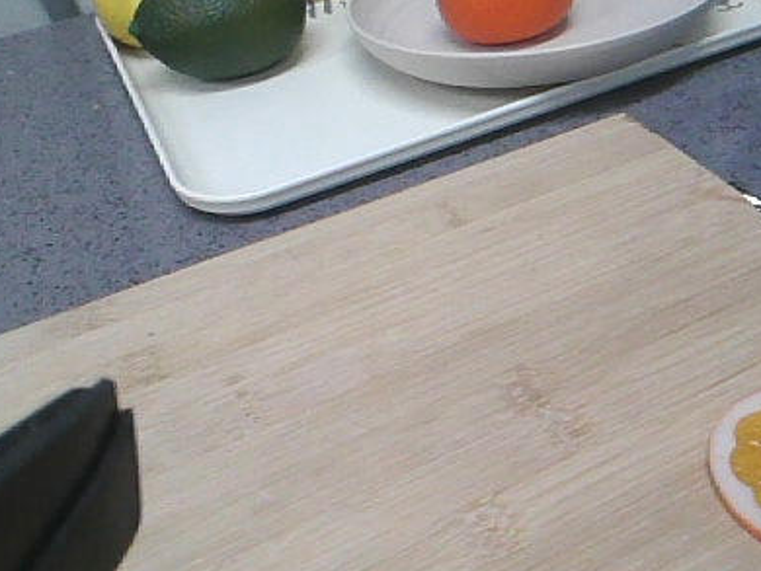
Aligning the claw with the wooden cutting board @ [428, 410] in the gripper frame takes 1 cm left and 8 cm down.
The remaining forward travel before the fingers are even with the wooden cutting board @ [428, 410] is 15 cm.
